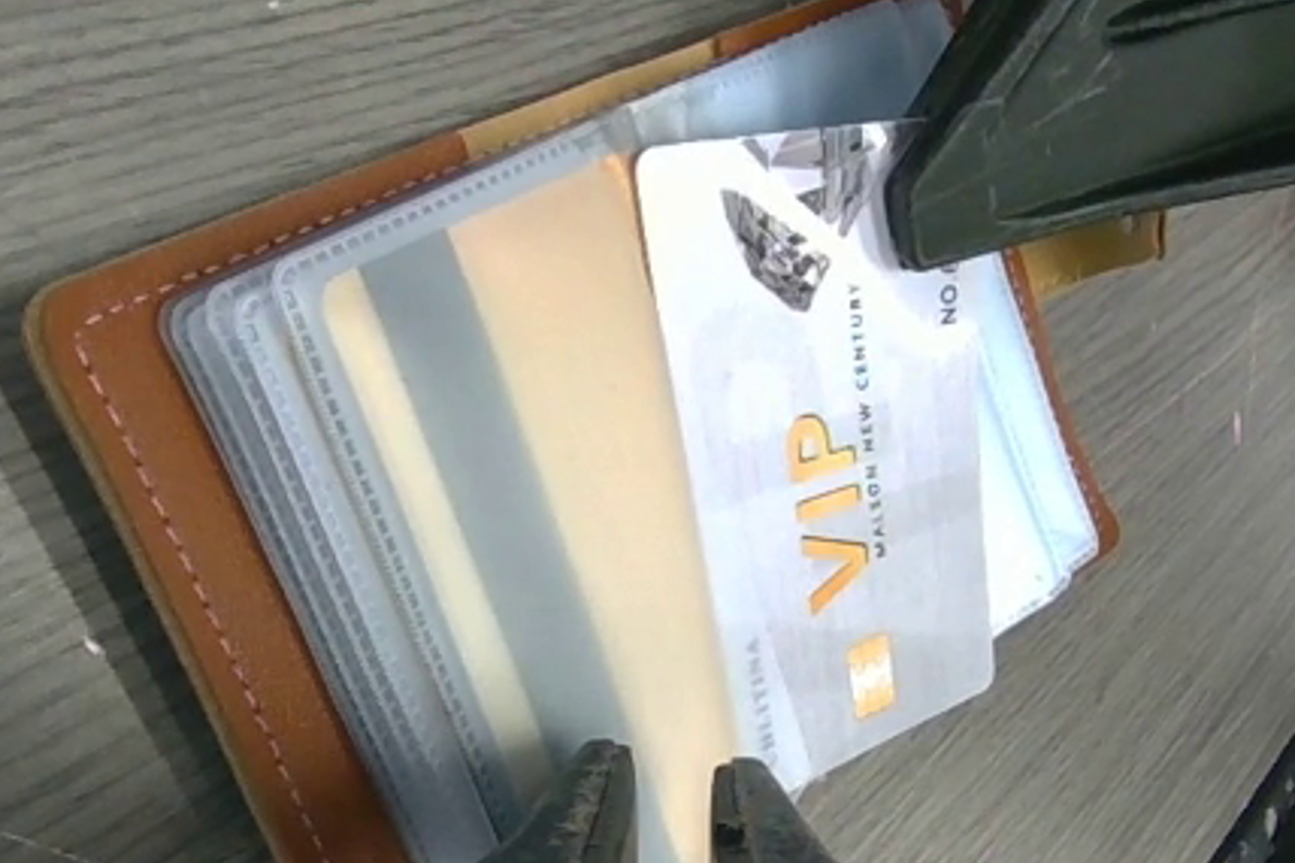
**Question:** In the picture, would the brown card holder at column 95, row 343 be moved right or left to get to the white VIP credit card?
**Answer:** right

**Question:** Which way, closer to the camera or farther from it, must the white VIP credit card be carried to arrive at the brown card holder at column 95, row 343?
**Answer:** closer

